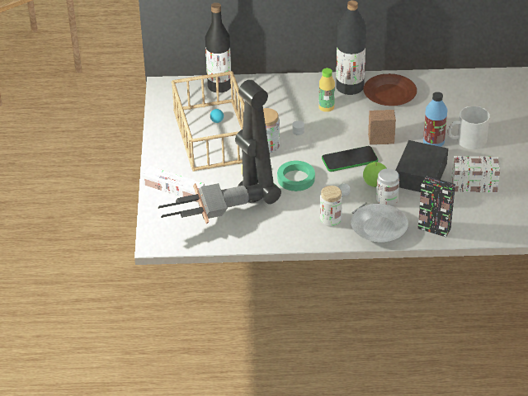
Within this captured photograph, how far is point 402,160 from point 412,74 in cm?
50.6

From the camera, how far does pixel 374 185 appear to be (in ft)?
12.917

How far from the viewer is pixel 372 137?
4.092m

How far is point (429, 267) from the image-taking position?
16.028 feet

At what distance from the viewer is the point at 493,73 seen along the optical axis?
437.2 cm

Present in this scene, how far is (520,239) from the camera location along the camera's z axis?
379.2 cm

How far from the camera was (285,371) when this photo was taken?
4.530 meters

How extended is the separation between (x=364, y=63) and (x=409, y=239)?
27.72 inches

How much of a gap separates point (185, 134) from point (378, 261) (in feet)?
3.753

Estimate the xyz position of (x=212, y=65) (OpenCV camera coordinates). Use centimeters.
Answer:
(-16.0, -41.0, 425.1)

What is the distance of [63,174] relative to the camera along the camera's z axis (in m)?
5.301

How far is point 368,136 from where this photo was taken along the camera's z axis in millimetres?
4141

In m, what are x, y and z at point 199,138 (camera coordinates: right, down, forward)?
(-0.187, -0.172, 3.958)

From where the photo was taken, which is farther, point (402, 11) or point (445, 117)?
point (402, 11)

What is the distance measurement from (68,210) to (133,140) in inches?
18.24

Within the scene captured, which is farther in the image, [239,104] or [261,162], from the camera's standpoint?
[239,104]
